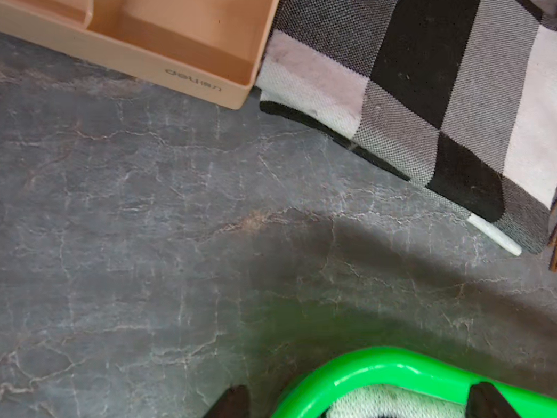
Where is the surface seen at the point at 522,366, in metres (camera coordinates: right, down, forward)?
(0.243, 0.148, 0.317)

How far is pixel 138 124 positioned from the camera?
25.3 cm

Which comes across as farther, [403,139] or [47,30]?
[403,139]

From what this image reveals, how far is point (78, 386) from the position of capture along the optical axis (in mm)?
239

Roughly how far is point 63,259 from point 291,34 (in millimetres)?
194

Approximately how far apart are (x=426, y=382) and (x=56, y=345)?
20.8 cm

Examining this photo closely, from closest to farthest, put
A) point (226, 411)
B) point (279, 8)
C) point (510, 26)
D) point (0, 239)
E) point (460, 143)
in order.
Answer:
point (226, 411)
point (0, 239)
point (279, 8)
point (460, 143)
point (510, 26)

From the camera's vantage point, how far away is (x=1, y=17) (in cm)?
21.3

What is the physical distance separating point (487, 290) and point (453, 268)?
0.151 feet

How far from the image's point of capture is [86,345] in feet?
0.792

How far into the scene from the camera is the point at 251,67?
22.5 centimetres

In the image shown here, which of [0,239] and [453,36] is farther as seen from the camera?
[453,36]

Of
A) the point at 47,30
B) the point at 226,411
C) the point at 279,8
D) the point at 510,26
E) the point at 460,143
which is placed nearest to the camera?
the point at 226,411

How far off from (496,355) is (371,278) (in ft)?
0.510

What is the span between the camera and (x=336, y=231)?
0.917 ft

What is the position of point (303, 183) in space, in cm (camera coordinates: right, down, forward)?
(2.1, -1.8, 27.6)

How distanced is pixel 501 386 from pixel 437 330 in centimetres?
10.0

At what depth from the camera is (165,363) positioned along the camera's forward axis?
249 millimetres

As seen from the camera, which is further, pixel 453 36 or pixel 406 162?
pixel 453 36

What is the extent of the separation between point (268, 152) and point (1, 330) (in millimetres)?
175

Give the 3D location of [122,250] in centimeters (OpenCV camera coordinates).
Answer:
(-9.1, 2.3, 24.8)

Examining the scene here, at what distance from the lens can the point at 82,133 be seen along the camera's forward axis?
0.246m

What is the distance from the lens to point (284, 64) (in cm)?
23.8
